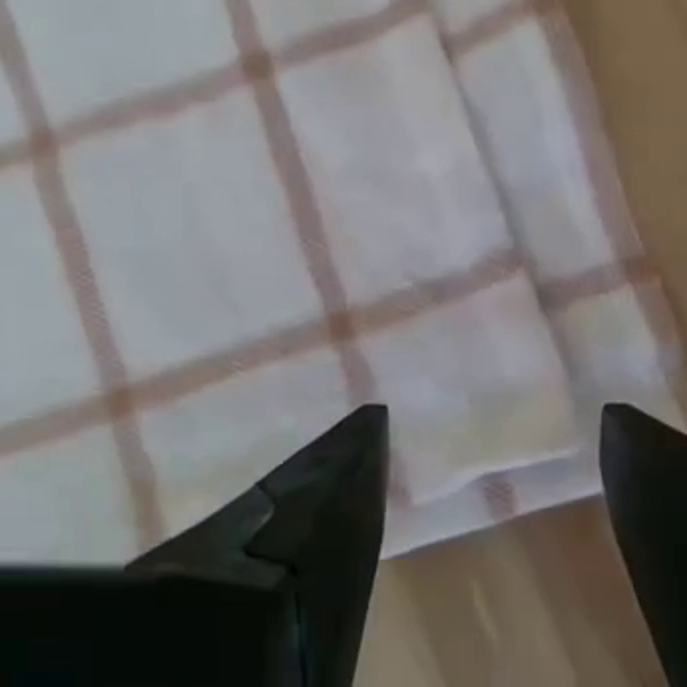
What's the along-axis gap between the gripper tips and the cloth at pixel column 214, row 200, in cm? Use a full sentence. Counting only the direction the gripper points, the cloth at pixel column 214, row 200 is ahead of the jaw tips by 7.0cm.
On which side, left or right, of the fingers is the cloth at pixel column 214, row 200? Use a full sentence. To bring the tool in line with the cloth at pixel column 214, row 200, nudge it left.
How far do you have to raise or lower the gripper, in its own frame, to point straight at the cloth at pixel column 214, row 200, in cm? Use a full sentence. The up/down move of the end effector in its own frame that lines it up with the cloth at pixel column 214, row 200 is 2.9cm up.
